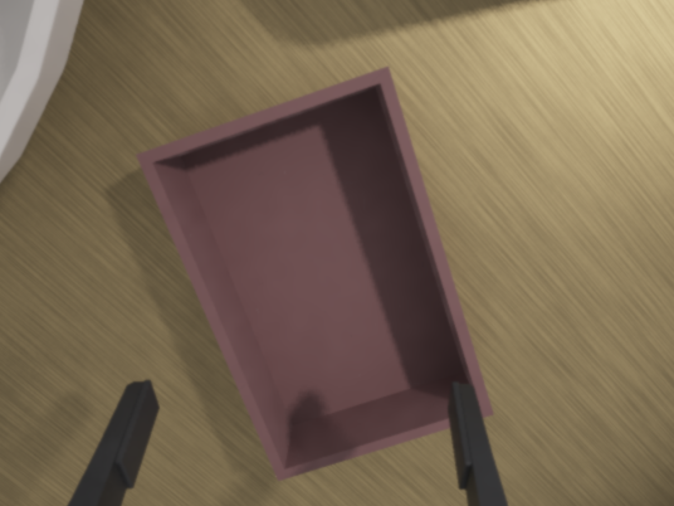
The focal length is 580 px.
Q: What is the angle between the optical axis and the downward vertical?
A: Roughly 13°.
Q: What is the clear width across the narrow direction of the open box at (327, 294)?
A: Roughly 5.3 centimetres.
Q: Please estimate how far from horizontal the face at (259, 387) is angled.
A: Roughly 90°.
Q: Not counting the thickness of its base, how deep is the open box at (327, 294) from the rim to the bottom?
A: Roughly 2.2 centimetres.
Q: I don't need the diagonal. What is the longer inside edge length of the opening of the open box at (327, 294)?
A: Roughly 8.3 centimetres.
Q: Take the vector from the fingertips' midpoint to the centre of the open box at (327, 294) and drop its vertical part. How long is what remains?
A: Roughly 1.4 centimetres.
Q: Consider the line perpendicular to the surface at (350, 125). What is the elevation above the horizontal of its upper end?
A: Roughly 90°.
